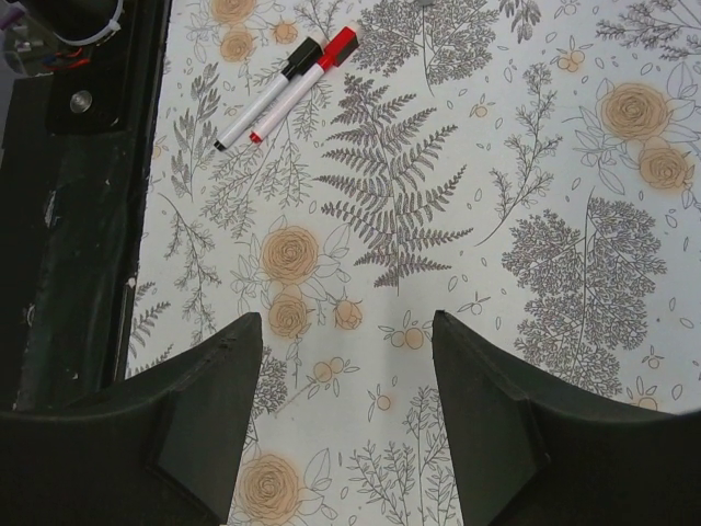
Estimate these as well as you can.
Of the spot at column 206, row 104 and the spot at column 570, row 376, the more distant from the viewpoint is the spot at column 206, row 104.
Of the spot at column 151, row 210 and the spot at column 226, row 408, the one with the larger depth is the spot at column 151, row 210.
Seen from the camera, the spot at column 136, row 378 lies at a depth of 9 cm.
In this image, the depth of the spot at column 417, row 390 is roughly 26 cm.
